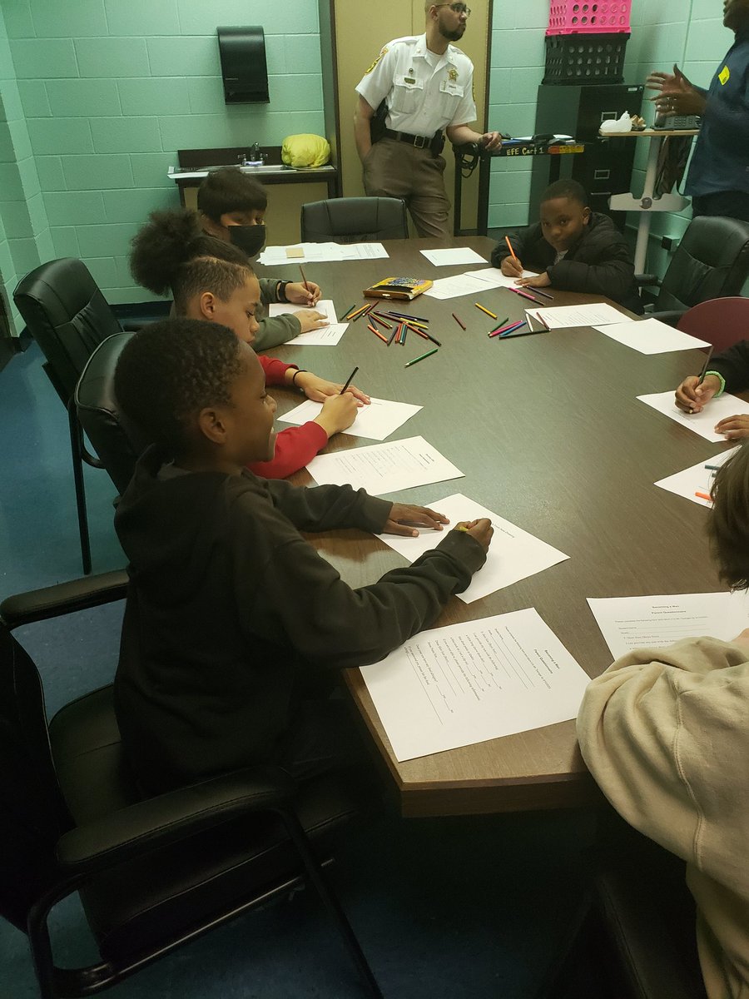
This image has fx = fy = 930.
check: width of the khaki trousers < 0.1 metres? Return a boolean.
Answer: False
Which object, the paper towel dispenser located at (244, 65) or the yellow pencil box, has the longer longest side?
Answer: The paper towel dispenser
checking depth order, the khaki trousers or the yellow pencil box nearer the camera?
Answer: The yellow pencil box
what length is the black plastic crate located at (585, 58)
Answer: Approx. 0.36 metres
